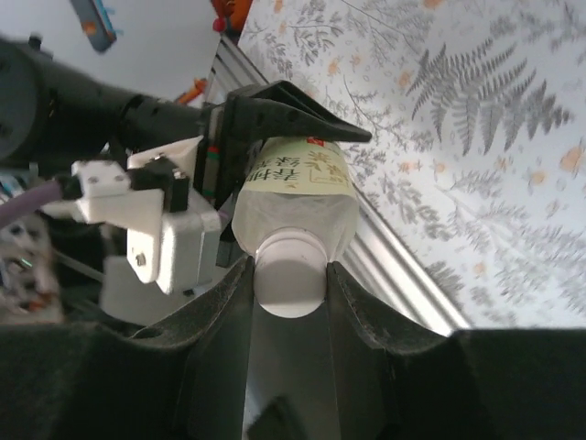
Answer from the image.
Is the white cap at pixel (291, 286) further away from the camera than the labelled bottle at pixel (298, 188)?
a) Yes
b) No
b) No
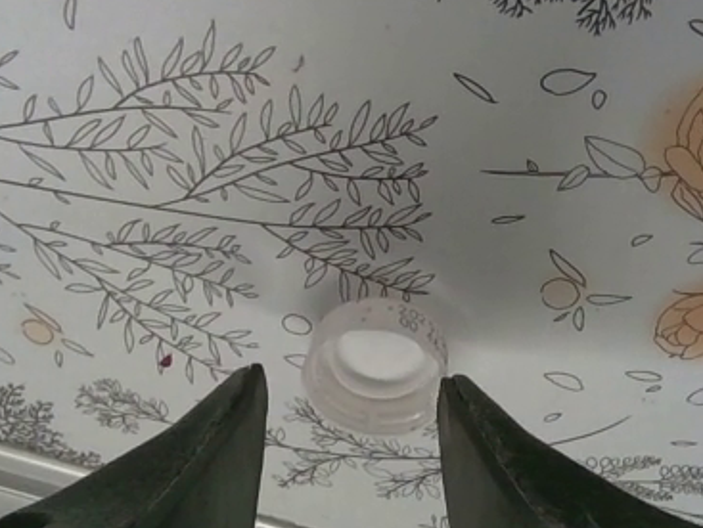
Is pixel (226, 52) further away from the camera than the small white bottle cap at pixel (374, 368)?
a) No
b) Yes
a) No
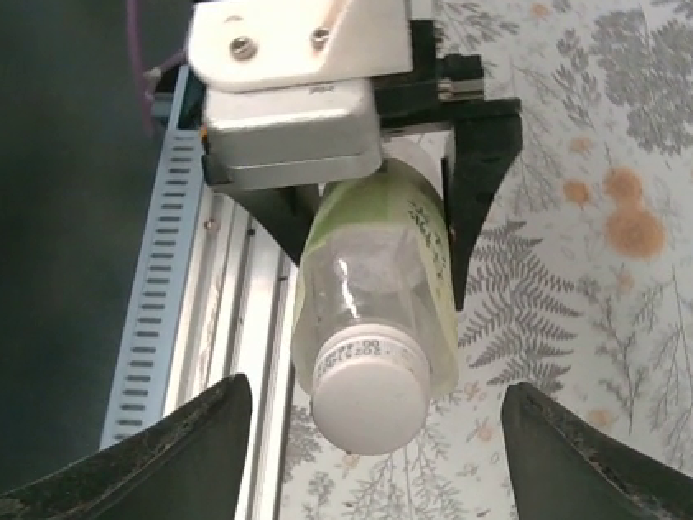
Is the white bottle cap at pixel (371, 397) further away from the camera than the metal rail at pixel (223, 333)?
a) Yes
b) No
b) No
